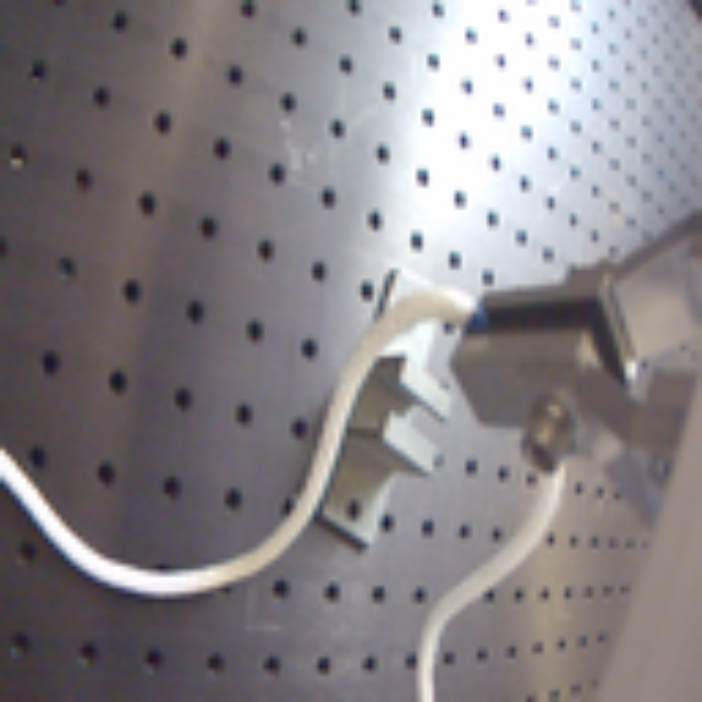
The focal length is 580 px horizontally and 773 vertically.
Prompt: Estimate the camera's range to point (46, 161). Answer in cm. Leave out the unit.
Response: 17.4

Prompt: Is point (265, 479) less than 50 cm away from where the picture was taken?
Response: yes

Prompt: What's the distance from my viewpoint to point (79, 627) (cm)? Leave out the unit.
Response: 17.6

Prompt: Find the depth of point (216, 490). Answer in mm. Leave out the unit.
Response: 207

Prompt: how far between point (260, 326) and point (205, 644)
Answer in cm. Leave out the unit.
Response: 9.4

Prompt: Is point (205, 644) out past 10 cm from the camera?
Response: yes

